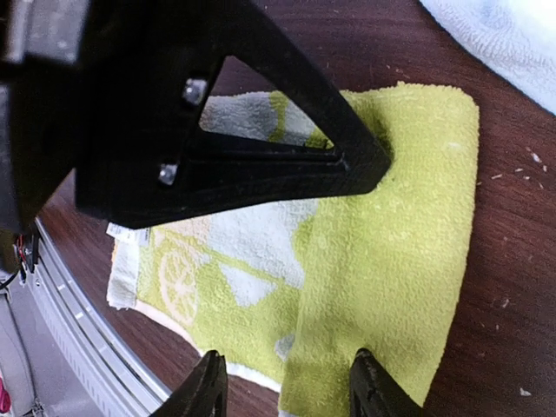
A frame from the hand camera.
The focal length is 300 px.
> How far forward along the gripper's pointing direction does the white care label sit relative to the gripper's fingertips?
6.7 centimetres
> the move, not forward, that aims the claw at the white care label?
left 7.8 centimetres; up 1.1 centimetres
